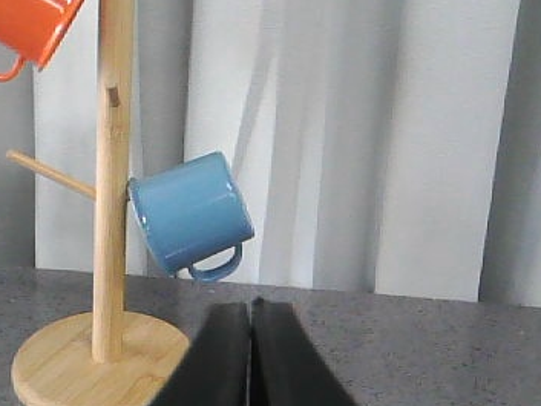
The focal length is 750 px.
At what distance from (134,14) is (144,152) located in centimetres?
22.5

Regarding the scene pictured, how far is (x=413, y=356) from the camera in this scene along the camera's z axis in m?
0.617

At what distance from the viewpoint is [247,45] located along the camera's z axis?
0.608m

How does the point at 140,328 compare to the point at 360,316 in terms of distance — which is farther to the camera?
the point at 360,316

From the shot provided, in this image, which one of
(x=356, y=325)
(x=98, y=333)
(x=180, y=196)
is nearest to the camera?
(x=180, y=196)

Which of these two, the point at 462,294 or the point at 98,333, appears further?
the point at 462,294

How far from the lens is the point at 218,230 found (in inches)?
19.76

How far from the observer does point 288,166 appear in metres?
0.664

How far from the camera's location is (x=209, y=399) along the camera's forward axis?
0.276ft

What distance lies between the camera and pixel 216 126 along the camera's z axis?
2.109 ft

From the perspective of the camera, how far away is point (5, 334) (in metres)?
0.590

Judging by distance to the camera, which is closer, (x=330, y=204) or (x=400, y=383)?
(x=400, y=383)

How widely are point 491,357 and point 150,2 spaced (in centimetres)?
40.8

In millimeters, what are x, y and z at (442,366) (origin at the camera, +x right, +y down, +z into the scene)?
(135, 129, 607)

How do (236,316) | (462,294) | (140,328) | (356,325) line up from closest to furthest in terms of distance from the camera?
(236,316) < (140,328) < (356,325) < (462,294)

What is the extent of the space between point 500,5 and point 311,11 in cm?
14.8

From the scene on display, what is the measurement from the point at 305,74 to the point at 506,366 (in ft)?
0.940

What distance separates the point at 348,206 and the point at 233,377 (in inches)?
24.17

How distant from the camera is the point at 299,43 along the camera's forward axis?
614 mm

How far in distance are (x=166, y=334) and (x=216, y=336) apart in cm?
50.5

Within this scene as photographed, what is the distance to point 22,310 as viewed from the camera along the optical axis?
62.6 centimetres

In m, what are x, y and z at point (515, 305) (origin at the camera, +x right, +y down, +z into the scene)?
(0.227, 0.095, 0.714)

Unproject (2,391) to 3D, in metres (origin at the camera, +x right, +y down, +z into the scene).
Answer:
(-0.186, 0.131, 0.527)
